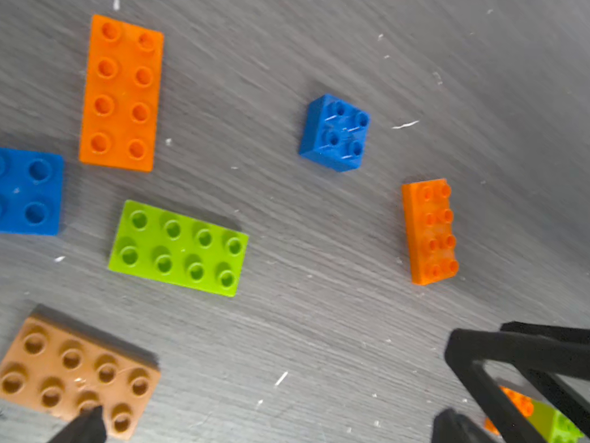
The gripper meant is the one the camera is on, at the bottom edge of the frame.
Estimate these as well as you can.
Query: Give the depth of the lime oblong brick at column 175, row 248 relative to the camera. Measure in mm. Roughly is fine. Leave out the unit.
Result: 186
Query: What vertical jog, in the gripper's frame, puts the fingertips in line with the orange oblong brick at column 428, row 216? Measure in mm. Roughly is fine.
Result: down: 20
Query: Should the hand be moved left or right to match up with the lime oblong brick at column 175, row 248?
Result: left
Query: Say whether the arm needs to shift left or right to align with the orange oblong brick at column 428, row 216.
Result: right
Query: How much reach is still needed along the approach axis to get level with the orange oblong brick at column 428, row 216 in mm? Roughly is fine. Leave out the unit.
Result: 163
